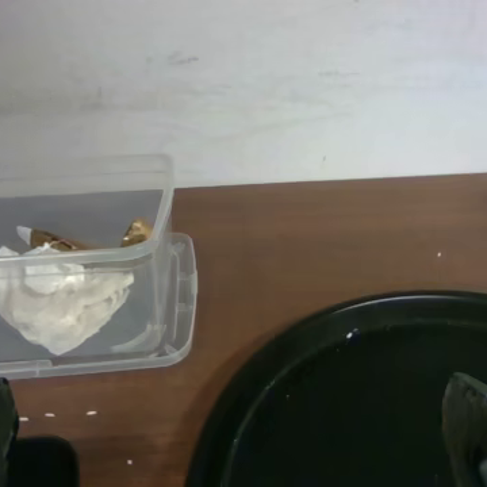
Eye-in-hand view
State the lateral offset of the shallow black tray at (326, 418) with respect to the gripper tips.
[A] left: 6.1 centimetres [B] right: 6.1 centimetres
B
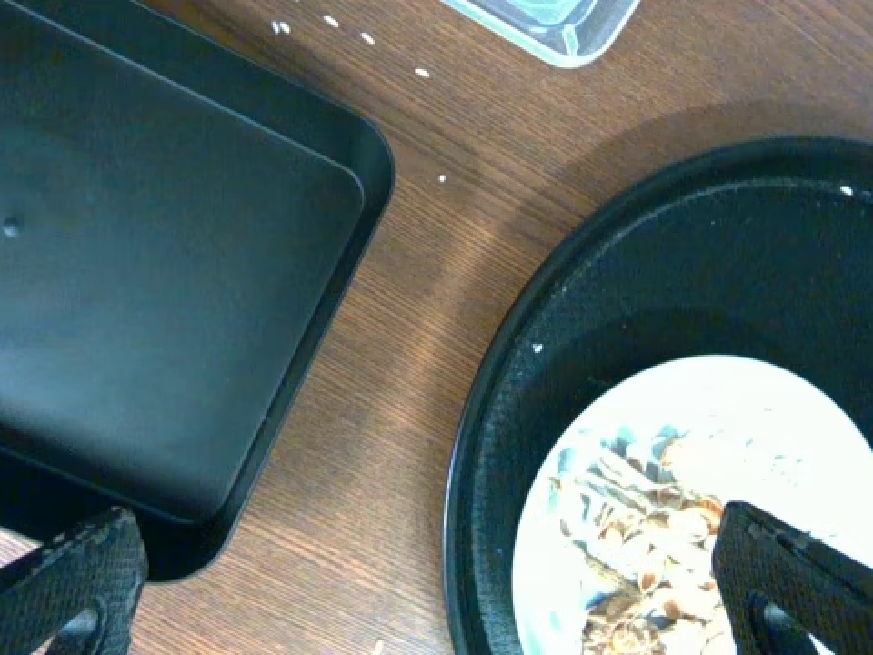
State the lateral offset of the shallow black tray at (802, 253) with respect to the gripper tips.
[A] left: 18.5 centimetres [B] right: 18.5 centimetres
B
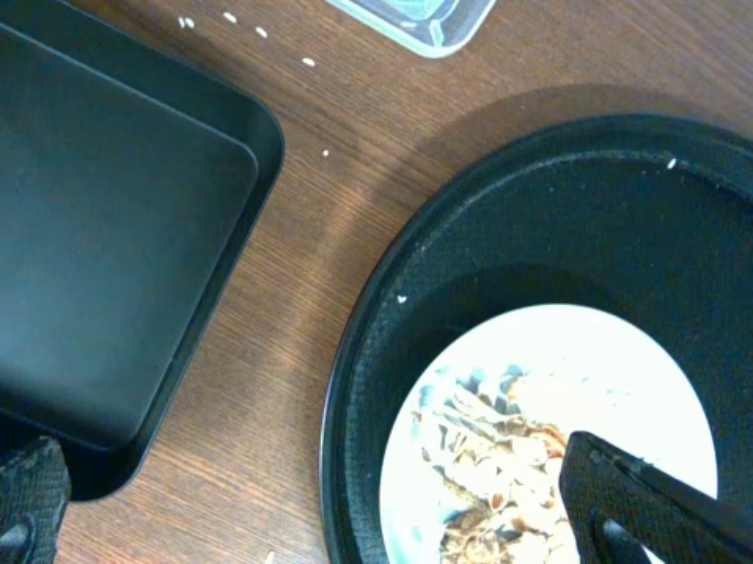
State the lateral offset of the shallow black tray at (46, 168) with respect to the gripper tips.
[A] left: 13.2 centimetres [B] right: 13.2 centimetres
A
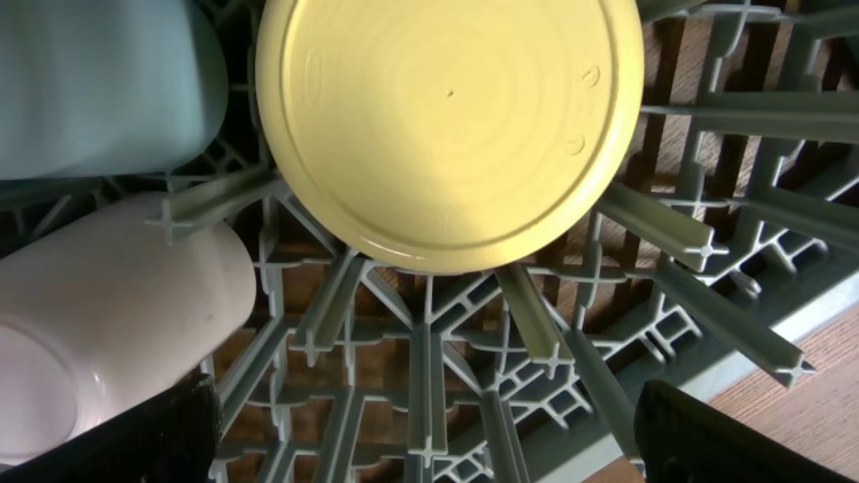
State the lateral offset of the yellow bowl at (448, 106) with respect to the gripper tips. Answer in cm.
Right: 0.6 centimetres
